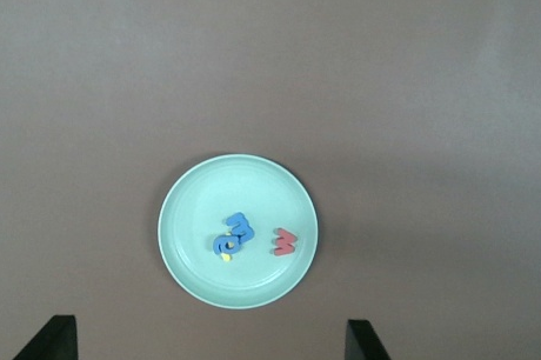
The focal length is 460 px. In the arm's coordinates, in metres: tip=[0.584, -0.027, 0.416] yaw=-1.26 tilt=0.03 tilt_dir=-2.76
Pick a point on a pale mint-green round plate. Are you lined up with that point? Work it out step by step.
Pale mint-green round plate: at (231, 185)
Spot straight below the gripper: (232, 179)
Offset right in the image ≈ -0.002 m
Offset up in the image ≈ -0.007 m
Image right, in the arm's axes = (cos(yaw), sin(yaw)) = (cos(-1.26), sin(-1.26)) = (0.306, -0.952)
Image up, in the arm's axes = (-sin(yaw), cos(yaw)) = (0.952, 0.306)
Move = offset right × image right + offset up × image up = -0.002 × (0.306, -0.952) + (-0.007) × (0.952, 0.306) = (-0.007, 0.000) m
New position = tip + move = (0.584, -0.027) + (-0.007, 0.000) = (0.577, -0.027) m
Distance to move = √((-0.007)² + 0.000²) = 0.007 m
Lined up (within 0.02 m)? 0.007 < 0.02, so yes
